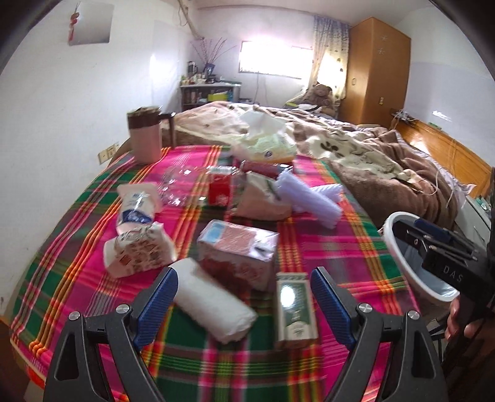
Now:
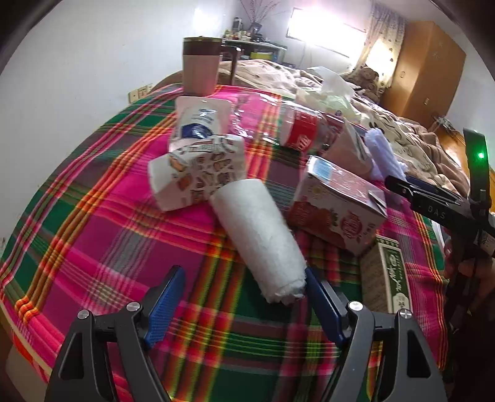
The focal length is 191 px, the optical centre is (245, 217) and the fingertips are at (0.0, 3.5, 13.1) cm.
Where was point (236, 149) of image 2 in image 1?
[156, 236]
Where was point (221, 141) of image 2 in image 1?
[146, 230]
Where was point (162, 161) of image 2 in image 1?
[111, 244]
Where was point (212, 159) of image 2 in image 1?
[140, 244]
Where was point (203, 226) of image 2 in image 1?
[145, 286]
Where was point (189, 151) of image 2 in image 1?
[125, 239]
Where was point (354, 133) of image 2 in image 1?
[263, 181]
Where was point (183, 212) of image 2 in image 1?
[131, 278]
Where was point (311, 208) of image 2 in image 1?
[214, 262]
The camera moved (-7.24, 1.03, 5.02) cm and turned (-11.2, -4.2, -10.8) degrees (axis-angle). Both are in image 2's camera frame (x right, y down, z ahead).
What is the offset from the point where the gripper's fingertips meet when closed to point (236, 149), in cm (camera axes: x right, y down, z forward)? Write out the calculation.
In image 1: (156, 236)
Lens distortion: too large to triangulate
Estimated depth: about 13.6 cm
Right of the camera: about -0.7 cm
Down from the camera: about -5.1 cm
From the fingertips = (right, down, depth) - fingertips = (-0.7, -5.1, 13.6) - (0.0, 3.5, 13.1) = (-0.7, -8.6, 0.5) cm
Between the fingers? no
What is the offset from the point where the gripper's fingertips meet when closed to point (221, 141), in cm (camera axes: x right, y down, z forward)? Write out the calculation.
In image 1: (146, 230)
Lens distortion: too large to triangulate
Estimated depth: about 13.7 cm
Right of the camera: about -1.9 cm
Down from the camera: about -5.8 cm
From the fingertips = (right, down, depth) - fingertips = (-1.9, -5.8, 13.7) - (0.0, 3.5, 13.1) = (-1.9, -9.3, 0.6) cm
Between the fingers? no
